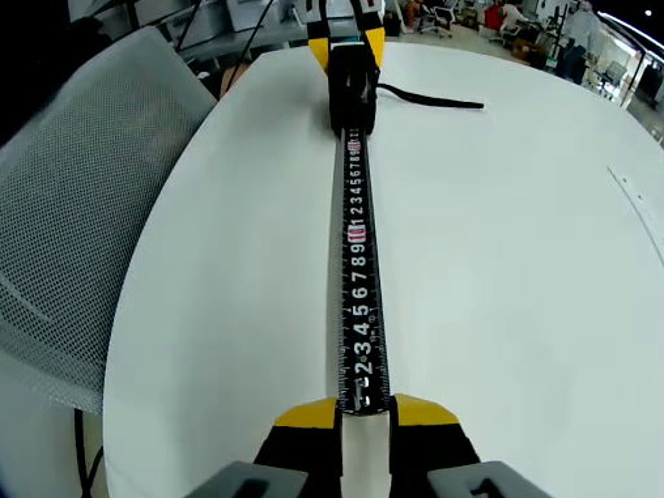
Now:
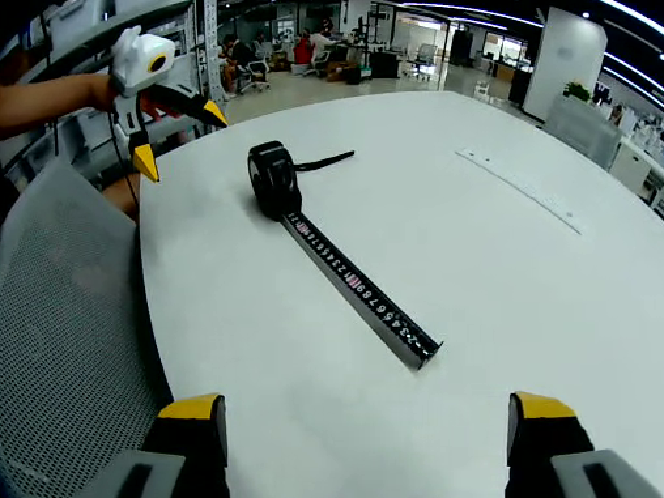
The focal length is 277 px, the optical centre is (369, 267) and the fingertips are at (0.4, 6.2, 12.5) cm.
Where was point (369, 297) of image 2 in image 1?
[357, 252]
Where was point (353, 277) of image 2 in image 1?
[360, 227]
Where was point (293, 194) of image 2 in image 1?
[366, 107]
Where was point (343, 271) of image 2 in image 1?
[355, 214]
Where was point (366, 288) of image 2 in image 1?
[365, 242]
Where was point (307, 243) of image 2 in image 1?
[344, 166]
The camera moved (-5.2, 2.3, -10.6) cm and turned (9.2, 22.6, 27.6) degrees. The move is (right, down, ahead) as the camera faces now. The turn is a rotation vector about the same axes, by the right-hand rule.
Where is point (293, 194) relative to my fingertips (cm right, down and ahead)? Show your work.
Same point in image 1: (366, 107)
Lens distortion: significant, but it mostly cancels in the depth
Corrected for the turn = (366, 107) rotated by (-9.2, -22.6, -27.6) degrees = (188, 191)
Disparity in x = 188 - 293 = -105 px
Pixels from centre = 188 - 369 = -181 px
Depth = (focal length · move right - pixels from centre · move ahead) / disparity = (277 · (-5.2) - (-181) · (-10.6)) / (-105) = (-1440.4 - 1918.6) / (-105) = -3359 / (-105) = 32.0 cm
Right of the camera ≈ -9.3 cm
Down from the camera ≈ -9.0 cm
Offset = (right, down, depth) - fingertips = (-9.3, -9.0, 32.0) - (0.4, 6.2, 12.5) = (-9.7, -15.2, 19.5) cm
If I closed now, would that point be between the fingertips? no
